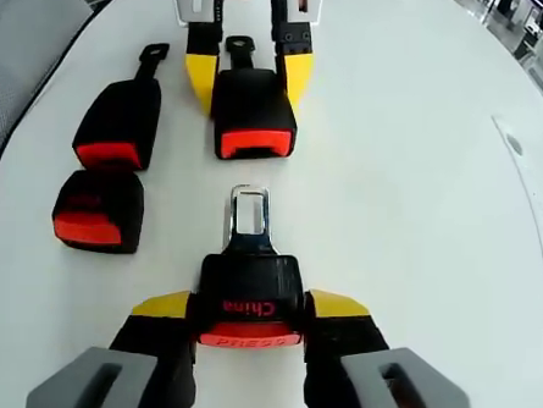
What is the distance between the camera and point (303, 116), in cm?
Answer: 20.3cm
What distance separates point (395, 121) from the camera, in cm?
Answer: 22.2cm
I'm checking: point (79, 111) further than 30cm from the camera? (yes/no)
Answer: no
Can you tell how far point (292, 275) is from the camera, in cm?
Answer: 12.7cm
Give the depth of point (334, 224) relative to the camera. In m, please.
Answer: 0.165m
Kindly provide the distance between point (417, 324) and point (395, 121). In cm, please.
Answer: 17.9cm
